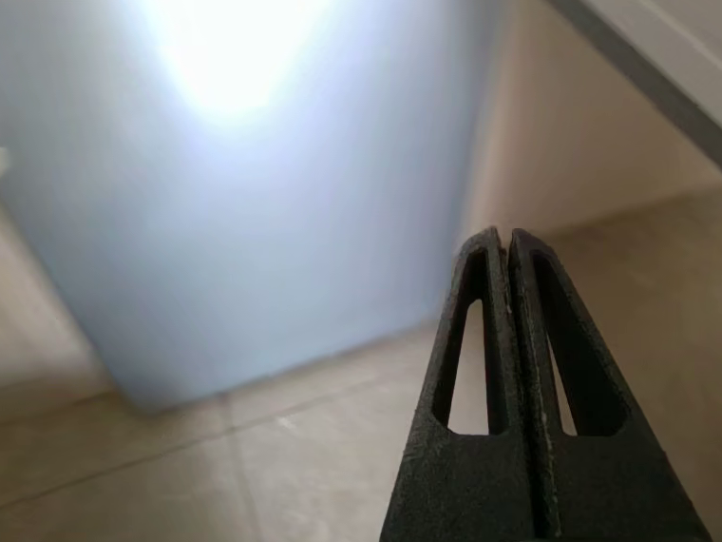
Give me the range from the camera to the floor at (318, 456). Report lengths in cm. Depth: 112.6 centimeters.
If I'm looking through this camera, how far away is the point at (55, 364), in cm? About 110.2 centimeters from the camera.
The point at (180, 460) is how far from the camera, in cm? About 113.6 centimeters from the camera.
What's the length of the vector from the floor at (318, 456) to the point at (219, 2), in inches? I'd say 30.5 inches.
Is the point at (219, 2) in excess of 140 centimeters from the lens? No.
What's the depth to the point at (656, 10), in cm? Roughly 44.3 centimeters.
